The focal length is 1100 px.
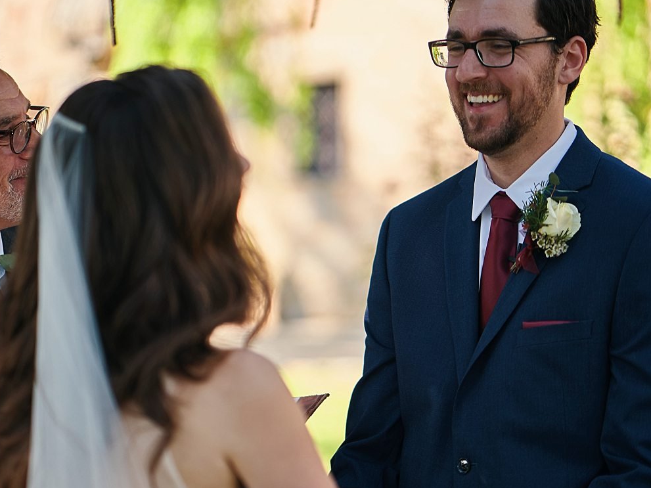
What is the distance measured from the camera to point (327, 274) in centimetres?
2050

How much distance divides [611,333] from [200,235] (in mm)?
1138

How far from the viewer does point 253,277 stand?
2.08 m

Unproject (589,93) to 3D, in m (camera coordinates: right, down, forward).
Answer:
(1.99, -1.14, 8.41)

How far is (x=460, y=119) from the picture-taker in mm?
2955

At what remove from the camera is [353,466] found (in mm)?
2931

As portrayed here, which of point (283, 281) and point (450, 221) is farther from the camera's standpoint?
point (283, 281)

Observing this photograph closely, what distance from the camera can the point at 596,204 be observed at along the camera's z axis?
279 centimetres

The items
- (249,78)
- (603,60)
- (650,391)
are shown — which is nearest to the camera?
(650,391)

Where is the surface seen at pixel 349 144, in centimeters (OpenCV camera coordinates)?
(43, -181, 2016)

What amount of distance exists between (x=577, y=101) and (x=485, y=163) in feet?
18.1

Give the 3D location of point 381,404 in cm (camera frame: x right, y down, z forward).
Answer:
(15, 43, 298)

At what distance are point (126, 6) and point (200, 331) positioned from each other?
1167 cm

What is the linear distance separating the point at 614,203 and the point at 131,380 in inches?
54.4

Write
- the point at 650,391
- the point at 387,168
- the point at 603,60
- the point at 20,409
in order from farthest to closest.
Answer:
the point at 387,168
the point at 603,60
the point at 650,391
the point at 20,409

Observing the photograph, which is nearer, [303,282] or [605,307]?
[605,307]

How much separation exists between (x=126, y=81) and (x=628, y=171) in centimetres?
139

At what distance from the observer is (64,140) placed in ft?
6.59

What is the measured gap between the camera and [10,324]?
208cm

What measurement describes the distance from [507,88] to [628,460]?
974 millimetres

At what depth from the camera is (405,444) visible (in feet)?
9.54

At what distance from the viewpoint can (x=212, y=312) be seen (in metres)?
1.96

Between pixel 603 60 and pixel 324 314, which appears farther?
pixel 324 314
